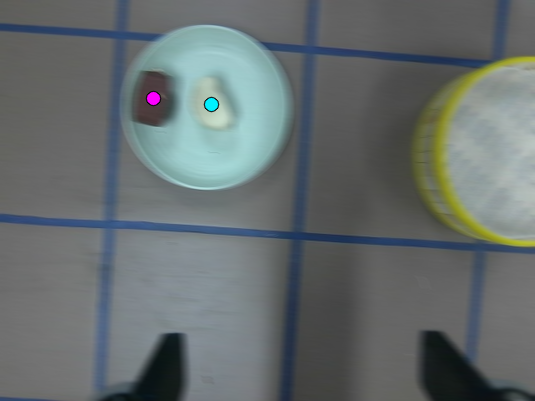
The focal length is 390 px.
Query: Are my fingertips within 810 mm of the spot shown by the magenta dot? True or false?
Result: True.
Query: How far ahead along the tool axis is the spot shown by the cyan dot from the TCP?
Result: 308 mm.
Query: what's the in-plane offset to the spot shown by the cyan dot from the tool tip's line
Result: 80 mm left, 140 mm up.
